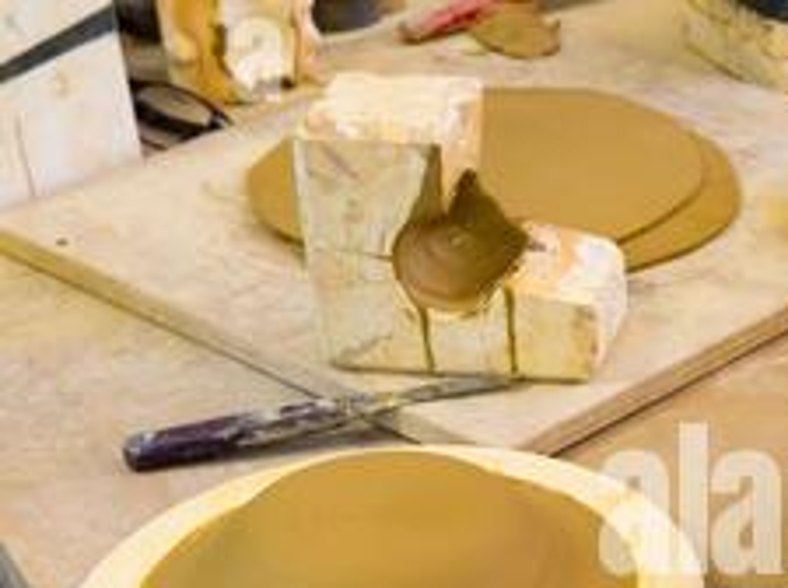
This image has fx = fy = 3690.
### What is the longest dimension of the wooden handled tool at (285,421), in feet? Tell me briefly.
Somewhere around 0.7 feet.

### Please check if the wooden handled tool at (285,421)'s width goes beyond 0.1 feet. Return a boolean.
False

